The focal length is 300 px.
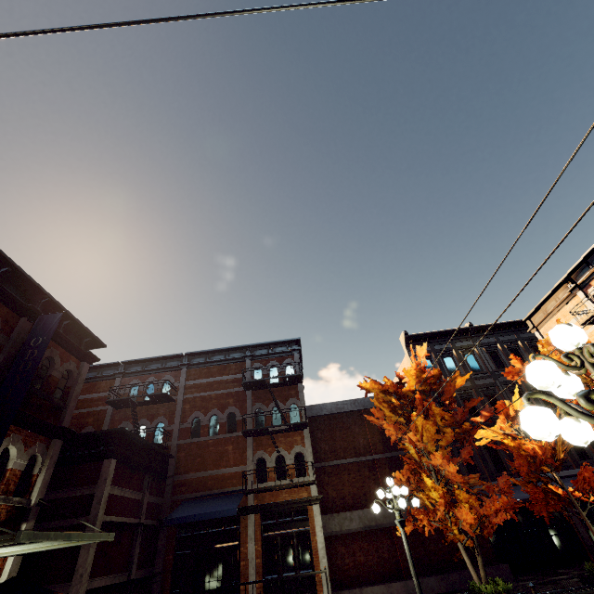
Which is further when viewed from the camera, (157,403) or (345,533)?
(157,403)

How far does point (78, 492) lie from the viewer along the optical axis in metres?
10.4

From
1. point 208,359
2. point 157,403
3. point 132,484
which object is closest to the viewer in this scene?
point 132,484

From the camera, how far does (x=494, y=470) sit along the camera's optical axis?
17234 mm

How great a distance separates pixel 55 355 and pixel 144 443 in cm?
526

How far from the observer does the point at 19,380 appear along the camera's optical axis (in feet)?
26.3

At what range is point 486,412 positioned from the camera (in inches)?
446

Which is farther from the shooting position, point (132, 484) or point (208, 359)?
point (208, 359)

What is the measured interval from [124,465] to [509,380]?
23.0 m

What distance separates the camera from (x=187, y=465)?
49.8 ft

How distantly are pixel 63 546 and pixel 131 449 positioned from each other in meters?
5.22

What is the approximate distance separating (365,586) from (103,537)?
12.7m

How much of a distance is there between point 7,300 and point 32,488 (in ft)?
18.5

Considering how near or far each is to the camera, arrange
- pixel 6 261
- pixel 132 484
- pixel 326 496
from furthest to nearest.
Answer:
pixel 326 496, pixel 132 484, pixel 6 261

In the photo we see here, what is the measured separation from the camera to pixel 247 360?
18.5 meters

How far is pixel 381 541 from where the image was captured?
14758 millimetres

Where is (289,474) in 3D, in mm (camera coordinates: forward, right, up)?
(13570, -360, -8121)

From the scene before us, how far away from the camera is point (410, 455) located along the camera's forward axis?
10164 mm

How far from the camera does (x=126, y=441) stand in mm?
12039

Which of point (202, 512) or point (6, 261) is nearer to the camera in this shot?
point (6, 261)

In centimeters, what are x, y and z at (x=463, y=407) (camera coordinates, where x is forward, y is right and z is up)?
(1041, 584, -389)

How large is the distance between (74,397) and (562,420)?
13450mm

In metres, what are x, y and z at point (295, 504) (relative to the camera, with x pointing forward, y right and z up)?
(13.83, -0.06, -9.66)
